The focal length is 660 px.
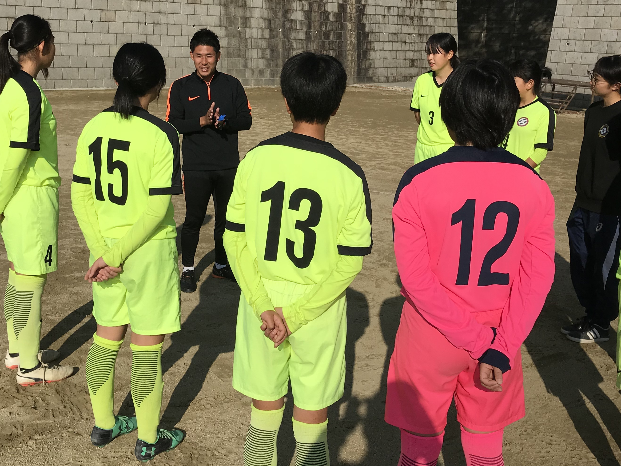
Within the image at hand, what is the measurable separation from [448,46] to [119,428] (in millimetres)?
3336

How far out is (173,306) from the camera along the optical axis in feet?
9.49

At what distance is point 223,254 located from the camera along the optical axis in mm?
5051

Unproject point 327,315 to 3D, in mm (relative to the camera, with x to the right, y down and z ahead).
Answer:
(58, 283, 2291)

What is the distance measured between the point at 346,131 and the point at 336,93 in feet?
31.3

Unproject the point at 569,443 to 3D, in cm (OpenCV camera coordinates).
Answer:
(123, 100, 321)

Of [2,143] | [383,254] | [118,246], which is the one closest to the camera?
[118,246]

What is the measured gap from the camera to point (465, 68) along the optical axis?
6.67ft

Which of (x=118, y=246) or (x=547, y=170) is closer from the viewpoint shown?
(x=118, y=246)

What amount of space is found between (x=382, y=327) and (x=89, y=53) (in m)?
13.4

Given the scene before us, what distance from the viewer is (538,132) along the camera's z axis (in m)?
4.55

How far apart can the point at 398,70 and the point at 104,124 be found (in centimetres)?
1922

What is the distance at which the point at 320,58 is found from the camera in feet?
7.14

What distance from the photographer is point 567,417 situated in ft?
11.3

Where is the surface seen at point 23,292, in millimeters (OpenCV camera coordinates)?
(-1474, 304, 3410)

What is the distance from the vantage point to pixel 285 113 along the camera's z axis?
1319 cm

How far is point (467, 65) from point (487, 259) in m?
0.61

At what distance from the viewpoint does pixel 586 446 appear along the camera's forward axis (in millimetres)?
3190

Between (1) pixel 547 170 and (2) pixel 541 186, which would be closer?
(2) pixel 541 186

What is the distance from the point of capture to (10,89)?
318 cm

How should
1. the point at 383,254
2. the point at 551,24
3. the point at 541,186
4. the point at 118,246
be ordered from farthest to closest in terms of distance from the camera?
1. the point at 551,24
2. the point at 383,254
3. the point at 118,246
4. the point at 541,186

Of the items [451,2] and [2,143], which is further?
[451,2]

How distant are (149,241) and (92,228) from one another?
27 centimetres
